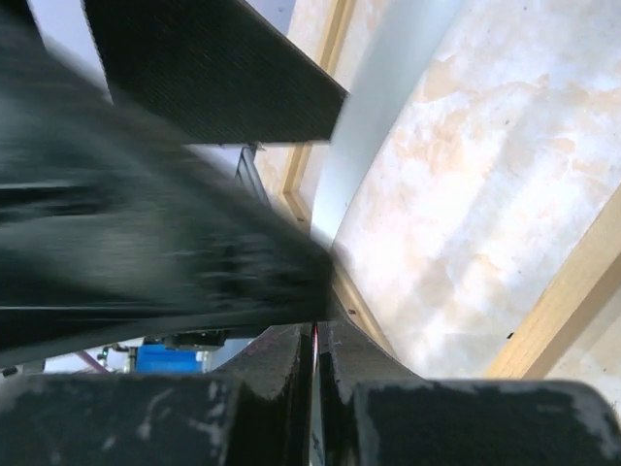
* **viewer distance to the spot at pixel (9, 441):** 3.1 centimetres
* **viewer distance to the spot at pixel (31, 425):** 3.2 centimetres
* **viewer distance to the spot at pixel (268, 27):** 11.3 centimetres
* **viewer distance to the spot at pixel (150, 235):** 5.7 centimetres
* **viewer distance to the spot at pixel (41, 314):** 6.5 centimetres
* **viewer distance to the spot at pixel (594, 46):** 17.4 centimetres
